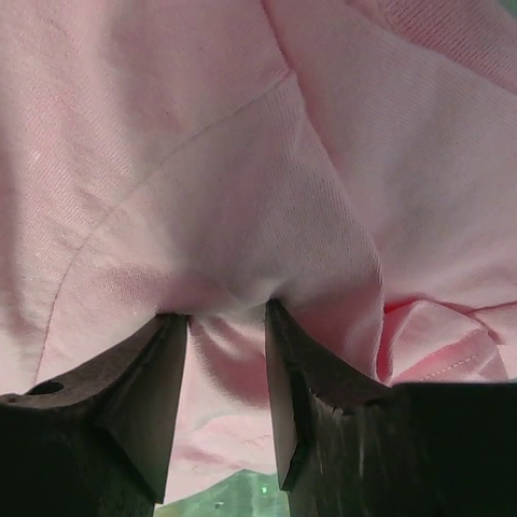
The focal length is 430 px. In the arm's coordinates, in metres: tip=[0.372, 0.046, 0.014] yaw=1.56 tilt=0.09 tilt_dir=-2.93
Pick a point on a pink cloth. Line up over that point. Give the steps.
Pink cloth: pixel (105, 164)
Where the gripper would land: (224, 308)
Offset right in the picture ~ -0.027 m
Offset up in the picture ~ 0.062 m
Picture right, in the arm's axes = (cos(yaw), sin(yaw)) = (cos(1.56), sin(1.56)) = (0.011, 1.000)
Picture up, in the arm's axes = (-sin(yaw), cos(yaw)) = (-1.000, 0.011)
Move = offset right * picture right + offset up * picture up = -0.027 * (0.011, 1.000) + 0.062 * (-1.000, 0.011) = (-0.062, -0.026) m
Target = tip + move = (0.372, 0.046) + (-0.062, -0.026) = (0.310, 0.020) m
Length of the move = sqrt((-0.062)**2 + (-0.026)**2) = 0.067 m
Lined up already (within 0.02 m)? 0.067 >= 0.02, so no
